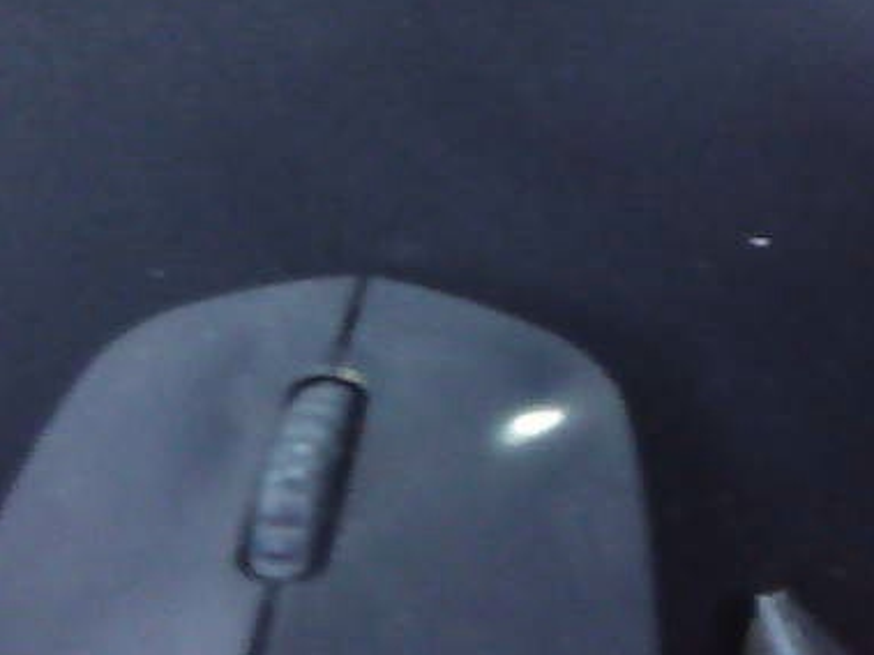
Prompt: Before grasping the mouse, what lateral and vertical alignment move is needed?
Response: left 0.1 in, up 0.4 in

